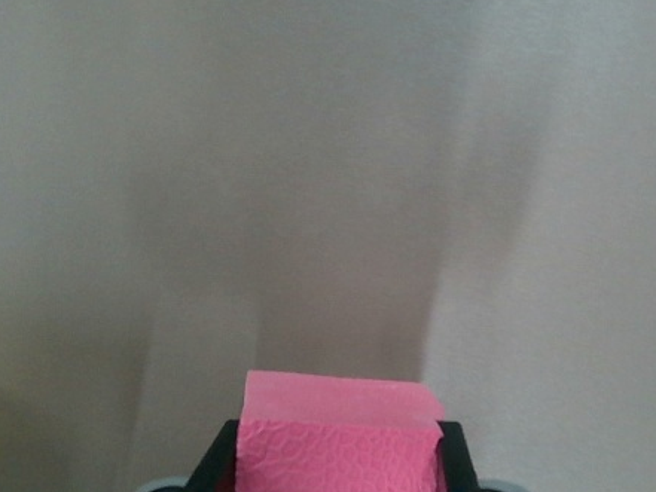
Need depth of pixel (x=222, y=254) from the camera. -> Approx. 22.2 cm.
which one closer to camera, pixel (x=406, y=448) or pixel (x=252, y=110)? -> Pixel (x=406, y=448).
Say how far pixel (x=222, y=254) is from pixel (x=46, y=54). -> Approx. 9.8 cm.
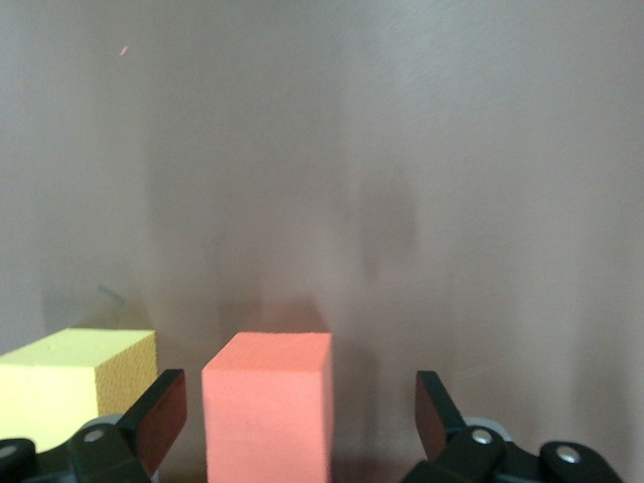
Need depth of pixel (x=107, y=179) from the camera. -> Approx. 24.4 cm.
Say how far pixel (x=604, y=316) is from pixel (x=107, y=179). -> Approx. 31.4 cm.
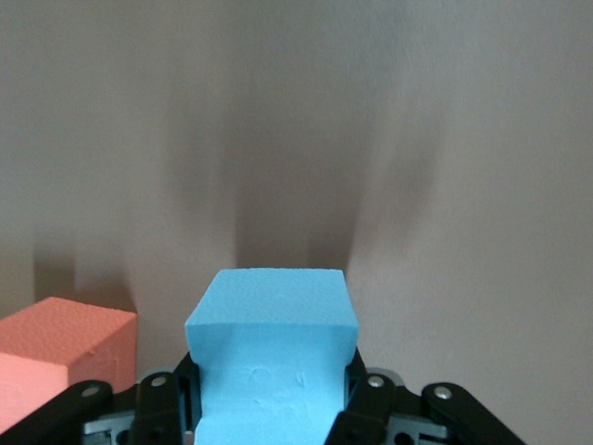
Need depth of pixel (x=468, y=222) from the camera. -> Approx. 18.9 cm.
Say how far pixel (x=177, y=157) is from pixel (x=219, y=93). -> Approx. 4.2 cm.
